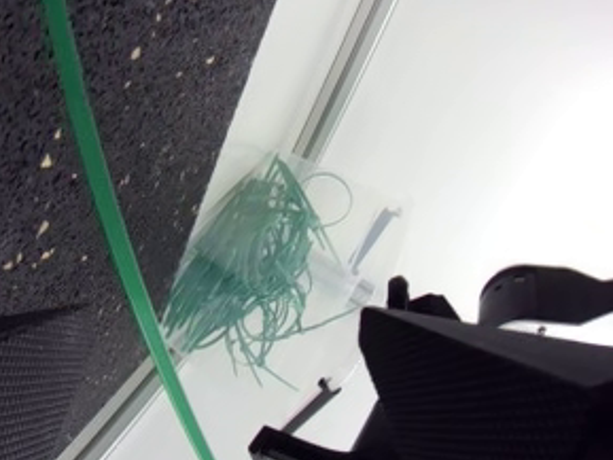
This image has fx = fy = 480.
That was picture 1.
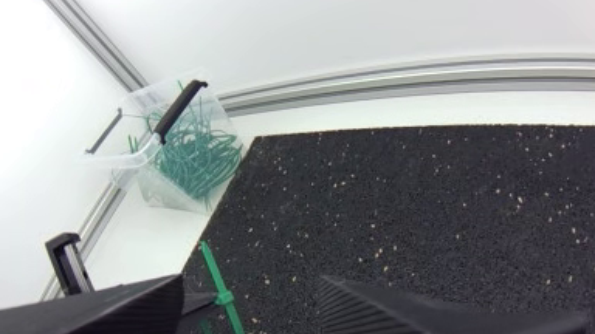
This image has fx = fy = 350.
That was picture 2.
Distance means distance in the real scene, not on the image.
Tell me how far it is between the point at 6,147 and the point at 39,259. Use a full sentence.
The distance from the point at 6,147 to the point at 39,259 is 0.261 meters.

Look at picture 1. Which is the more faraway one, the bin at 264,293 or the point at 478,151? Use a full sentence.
Of the pair the bin at 264,293 and the point at 478,151, the one farther out is the point at 478,151.

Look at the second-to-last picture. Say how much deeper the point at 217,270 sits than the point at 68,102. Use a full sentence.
Relative to the point at 68,102, the point at 217,270 is further back by 0.283 meters.

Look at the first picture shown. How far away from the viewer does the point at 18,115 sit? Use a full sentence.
The point at 18,115 has a depth from the camera of 0.113 meters.

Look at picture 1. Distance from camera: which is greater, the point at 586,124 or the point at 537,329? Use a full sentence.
Of the point at 586,124 and the point at 537,329, the one sitting further away is the point at 586,124.

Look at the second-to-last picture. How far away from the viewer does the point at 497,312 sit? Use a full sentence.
The point at 497,312 sits 0.255 meters from the camera.

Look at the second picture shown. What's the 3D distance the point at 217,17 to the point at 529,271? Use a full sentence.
A straight line from the point at 217,17 to the point at 529,271 would be 0.605 meters long.

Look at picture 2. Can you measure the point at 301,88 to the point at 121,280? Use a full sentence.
The point at 121,280 lies at a distance from the point at 301,88 of about 0.475 meters.

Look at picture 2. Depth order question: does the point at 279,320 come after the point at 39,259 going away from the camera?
No

